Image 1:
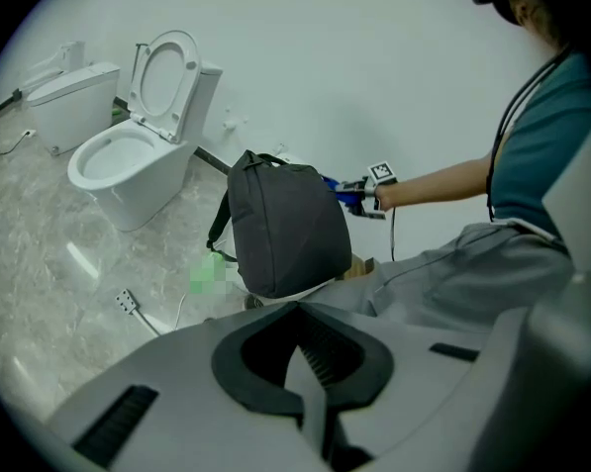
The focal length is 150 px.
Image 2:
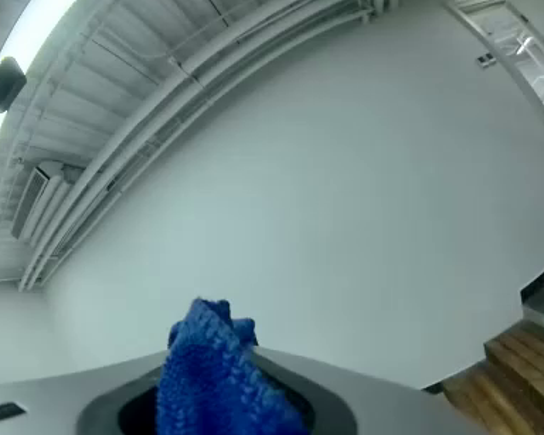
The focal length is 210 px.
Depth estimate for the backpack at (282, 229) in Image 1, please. Roughly 29.8 cm
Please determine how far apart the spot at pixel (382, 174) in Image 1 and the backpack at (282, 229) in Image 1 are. Roughly 32.9 cm
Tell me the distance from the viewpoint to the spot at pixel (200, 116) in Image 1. Roughly 46.4 cm
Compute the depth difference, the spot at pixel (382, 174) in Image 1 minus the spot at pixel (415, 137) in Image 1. Roughly -23.6 cm
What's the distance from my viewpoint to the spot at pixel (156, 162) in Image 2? Roughly 168.2 cm
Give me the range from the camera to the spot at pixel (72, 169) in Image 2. Roughly 146.5 cm
